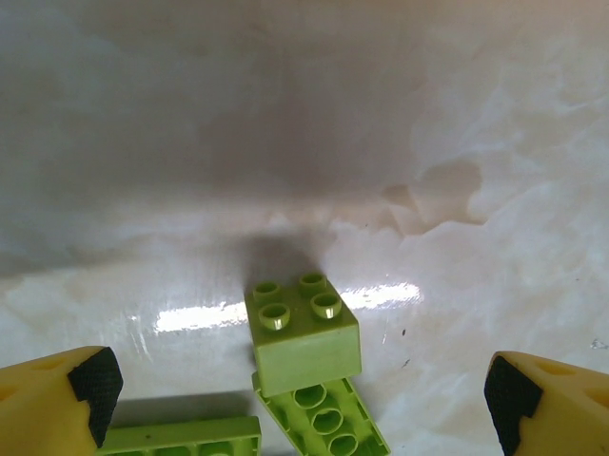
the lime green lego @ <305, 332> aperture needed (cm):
3.1
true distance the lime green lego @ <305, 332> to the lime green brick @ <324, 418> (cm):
6.0
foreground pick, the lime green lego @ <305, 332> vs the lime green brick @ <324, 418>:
lime green lego
